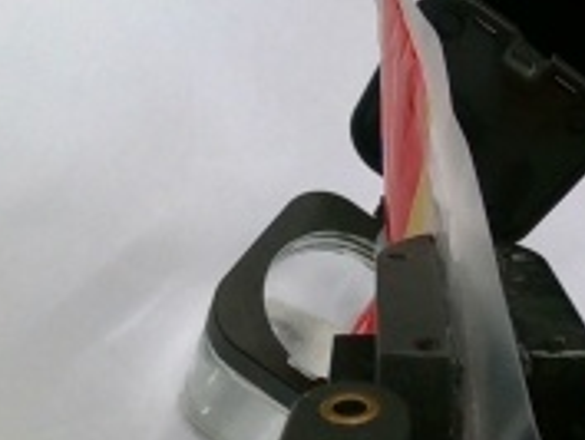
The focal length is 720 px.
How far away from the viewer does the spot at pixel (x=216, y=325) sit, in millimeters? roughly 221 mm
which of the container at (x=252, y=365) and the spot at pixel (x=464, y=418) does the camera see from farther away the container at (x=252, y=365)
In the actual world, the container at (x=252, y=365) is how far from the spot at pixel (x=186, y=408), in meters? roughly 0.074 m
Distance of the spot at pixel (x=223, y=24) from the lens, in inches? roughly 16.0 in
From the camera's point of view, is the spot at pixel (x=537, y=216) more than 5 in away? yes
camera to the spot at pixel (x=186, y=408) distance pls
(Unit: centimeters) roughly 27.9 cm
